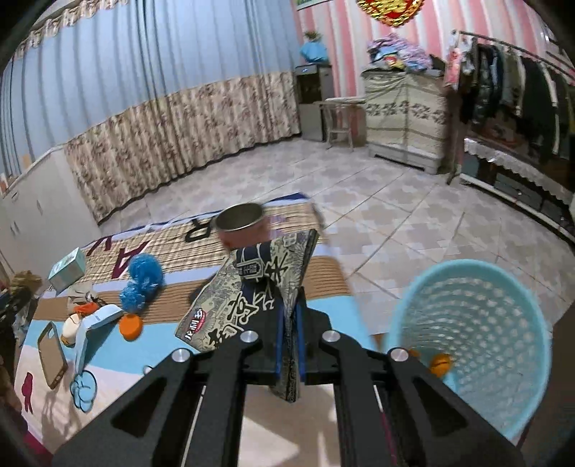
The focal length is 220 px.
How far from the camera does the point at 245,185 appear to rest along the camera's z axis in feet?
5.823

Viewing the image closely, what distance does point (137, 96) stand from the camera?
58.04 inches

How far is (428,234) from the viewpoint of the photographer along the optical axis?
102.6 cm

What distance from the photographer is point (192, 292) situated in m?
0.274

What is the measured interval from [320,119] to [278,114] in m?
0.561

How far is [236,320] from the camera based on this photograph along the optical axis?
0.469 ft

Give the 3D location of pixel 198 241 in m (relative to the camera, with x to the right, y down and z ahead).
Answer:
(-0.166, 0.012, 0.385)

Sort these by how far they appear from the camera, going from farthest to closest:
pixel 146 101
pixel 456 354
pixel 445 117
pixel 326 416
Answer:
pixel 146 101 → pixel 445 117 → pixel 456 354 → pixel 326 416

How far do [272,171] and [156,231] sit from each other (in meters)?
1.622

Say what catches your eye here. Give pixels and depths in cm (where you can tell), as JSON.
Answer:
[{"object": "phone", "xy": [52, 354]}, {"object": "printed snack wrapper", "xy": [252, 284], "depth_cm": 15.1}, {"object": "light blue mesh basket", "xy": [471, 345]}, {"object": "orange lid", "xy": [130, 326], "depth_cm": 23.0}, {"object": "mat", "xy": [43, 381]}]

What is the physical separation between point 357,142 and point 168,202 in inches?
84.00

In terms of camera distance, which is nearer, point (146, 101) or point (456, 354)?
point (456, 354)

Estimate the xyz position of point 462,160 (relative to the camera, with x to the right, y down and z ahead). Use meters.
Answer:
(1.523, -0.659, 1.409)

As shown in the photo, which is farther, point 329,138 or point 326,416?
point 329,138

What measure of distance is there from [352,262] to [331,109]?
6.942ft

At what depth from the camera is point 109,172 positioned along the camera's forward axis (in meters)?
1.633

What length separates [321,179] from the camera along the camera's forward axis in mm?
1679

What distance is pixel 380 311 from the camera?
73.6 centimetres
